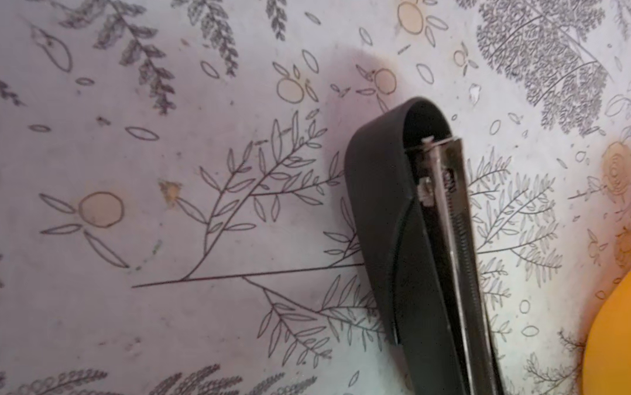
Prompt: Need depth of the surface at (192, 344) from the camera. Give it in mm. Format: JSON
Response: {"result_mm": 107}

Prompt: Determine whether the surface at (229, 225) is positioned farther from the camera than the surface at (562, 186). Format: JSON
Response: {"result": false}

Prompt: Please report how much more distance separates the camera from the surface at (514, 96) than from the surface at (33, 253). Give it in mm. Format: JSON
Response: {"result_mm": 60}

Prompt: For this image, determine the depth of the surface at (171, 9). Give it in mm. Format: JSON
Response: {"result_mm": 106}

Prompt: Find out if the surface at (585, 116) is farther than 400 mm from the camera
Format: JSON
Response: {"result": false}

